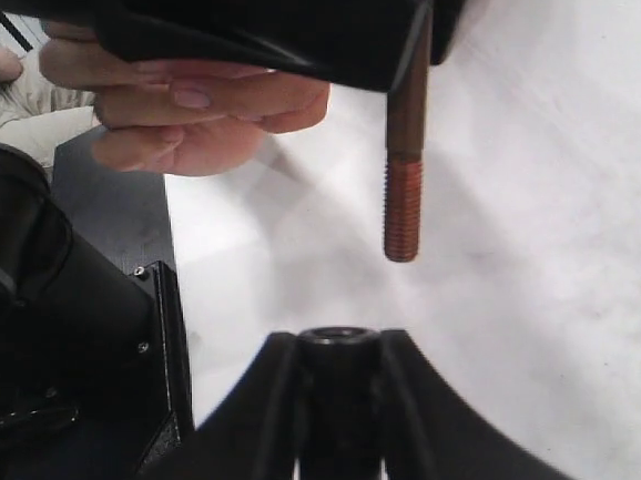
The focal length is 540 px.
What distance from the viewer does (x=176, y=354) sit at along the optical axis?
1.231 ft

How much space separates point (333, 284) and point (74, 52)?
0.746ft

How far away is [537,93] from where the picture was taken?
40.1 centimetres

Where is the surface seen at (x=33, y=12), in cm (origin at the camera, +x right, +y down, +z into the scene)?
(-6.9, -5.5, 13.3)

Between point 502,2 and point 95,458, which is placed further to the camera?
point 502,2

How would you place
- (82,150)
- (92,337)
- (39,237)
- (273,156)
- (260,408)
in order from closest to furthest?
(260,408)
(39,237)
(92,337)
(273,156)
(82,150)

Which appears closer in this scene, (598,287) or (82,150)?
(598,287)

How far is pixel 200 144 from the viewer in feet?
0.68

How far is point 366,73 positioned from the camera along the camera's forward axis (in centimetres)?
11.5

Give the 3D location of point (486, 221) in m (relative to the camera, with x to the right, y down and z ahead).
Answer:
(0.107, -0.012, 0.350)

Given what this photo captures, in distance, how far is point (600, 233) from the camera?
0.32 metres

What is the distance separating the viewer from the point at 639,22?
40.5 centimetres

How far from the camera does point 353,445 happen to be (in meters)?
0.11

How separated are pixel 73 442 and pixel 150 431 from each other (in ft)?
0.19

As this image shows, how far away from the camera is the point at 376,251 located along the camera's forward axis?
0.37 meters

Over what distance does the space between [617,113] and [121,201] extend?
418 millimetres

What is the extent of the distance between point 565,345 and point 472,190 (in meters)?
0.12

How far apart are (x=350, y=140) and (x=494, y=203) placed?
0.462 ft

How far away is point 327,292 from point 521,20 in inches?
11.53

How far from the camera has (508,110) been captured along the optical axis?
401mm

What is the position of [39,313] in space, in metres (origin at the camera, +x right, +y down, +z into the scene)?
(-0.165, 0.043, 0.330)

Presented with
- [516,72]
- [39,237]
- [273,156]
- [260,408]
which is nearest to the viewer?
[260,408]

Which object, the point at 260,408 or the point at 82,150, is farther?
the point at 82,150
